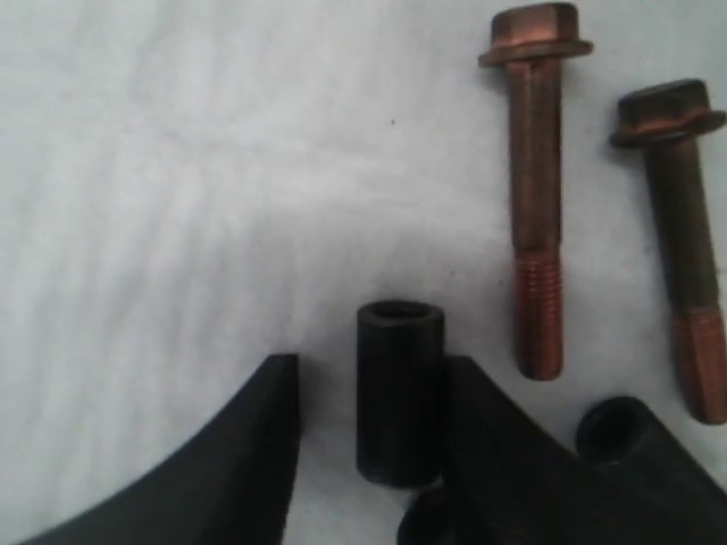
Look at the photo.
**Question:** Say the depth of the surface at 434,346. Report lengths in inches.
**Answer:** 4.2 inches

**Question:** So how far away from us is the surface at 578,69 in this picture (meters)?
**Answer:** 0.120 meters

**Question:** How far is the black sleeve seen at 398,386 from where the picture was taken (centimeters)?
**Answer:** 10.4 centimeters

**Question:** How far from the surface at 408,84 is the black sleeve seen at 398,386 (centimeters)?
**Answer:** 6.1 centimeters

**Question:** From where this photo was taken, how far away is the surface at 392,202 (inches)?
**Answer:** 4.6 inches

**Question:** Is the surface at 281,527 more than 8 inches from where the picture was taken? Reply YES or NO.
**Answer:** NO

